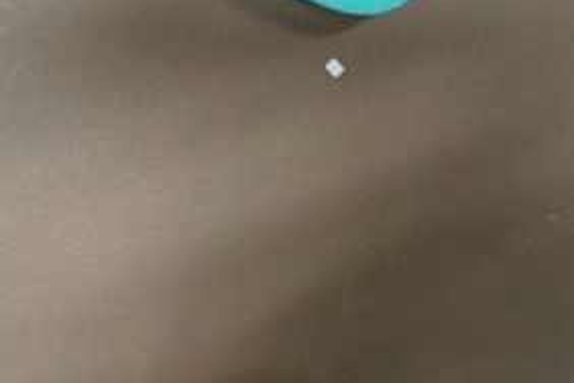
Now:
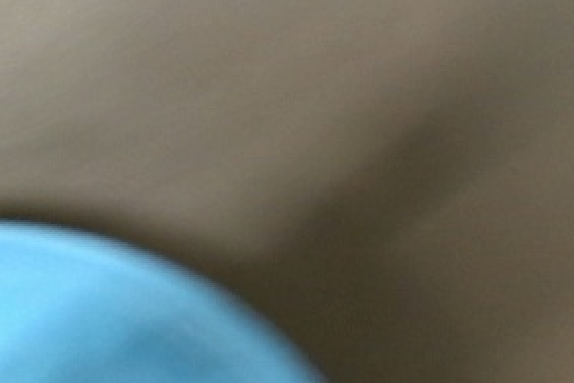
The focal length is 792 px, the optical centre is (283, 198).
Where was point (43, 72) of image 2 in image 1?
out of view
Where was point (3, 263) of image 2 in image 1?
out of view
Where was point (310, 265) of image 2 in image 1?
out of view
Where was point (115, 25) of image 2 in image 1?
out of view
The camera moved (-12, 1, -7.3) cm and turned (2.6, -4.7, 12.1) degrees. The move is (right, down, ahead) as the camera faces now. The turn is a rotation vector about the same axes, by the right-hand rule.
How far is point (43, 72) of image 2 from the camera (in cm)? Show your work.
In image 1: out of view, so can't triangulate
Estimated depth ≈ 19.7 cm
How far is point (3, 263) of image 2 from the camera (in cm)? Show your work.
In image 1: out of view, so can't triangulate
Estimated depth ≈ 19.2 cm
